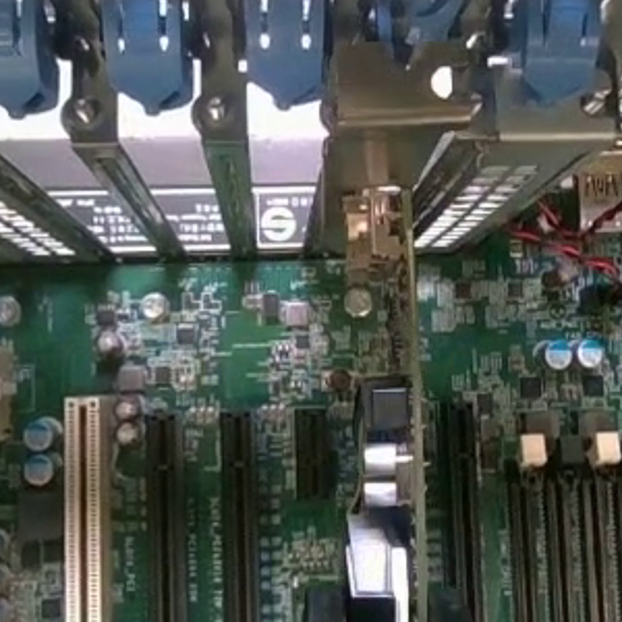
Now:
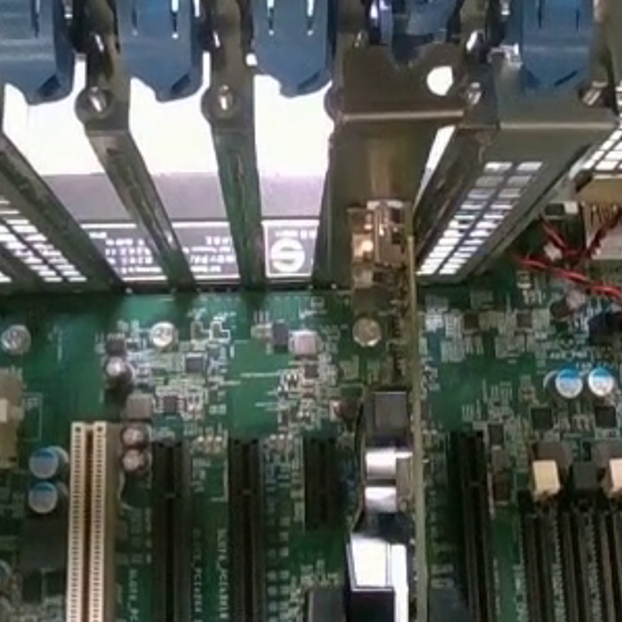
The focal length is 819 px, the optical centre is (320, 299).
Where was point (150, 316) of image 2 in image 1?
[140, 286]
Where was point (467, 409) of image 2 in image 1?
[457, 379]
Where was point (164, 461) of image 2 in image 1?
[158, 434]
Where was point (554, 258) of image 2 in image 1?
[547, 230]
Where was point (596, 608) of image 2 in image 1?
[577, 571]
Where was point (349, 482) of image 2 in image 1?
[340, 450]
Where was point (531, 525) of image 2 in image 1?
[517, 493]
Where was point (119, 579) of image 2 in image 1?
[115, 545]
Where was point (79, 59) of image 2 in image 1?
[64, 66]
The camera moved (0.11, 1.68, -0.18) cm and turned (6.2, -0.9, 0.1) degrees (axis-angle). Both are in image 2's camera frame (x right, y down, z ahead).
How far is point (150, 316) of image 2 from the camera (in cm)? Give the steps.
Same point in image 1: (140, 286)
Lens distortion: small
Without the rotation = (140, 286) rotated by (-6.2, 0.9, -0.1) degrees = (153, 375)
Parallax in y = 375 - 316 = 59 px
Pixels from centre = 375 - 299 = 76 px
Depth = (focal length × move down - pixels from centre × move ahead) / parallax = (819 × 1.68 - 76 × (-0.18)) / 59 = (1375.92 - (-13.68)) / 59 = 1389.6 / 59 = 23.6 cm
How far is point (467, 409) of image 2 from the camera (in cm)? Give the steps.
Same point in image 1: (457, 379)
Lens distortion: small
Without the rotation = (457, 379) rotated by (-6.2, 0.9, -0.1) degrees = (473, 470)
Parallax in y = 470 - 409 = 61 px
Pixels from centre = 470 - 299 = 171 px
Depth = (focal length × move down - pixels from centre × move ahead) / parallax = (819 × 1.68 - 171 × (-0.18)) / 61 = (1375.92 - (-30.78)) / 61 = 1406.7 / 61 = 23.1 cm
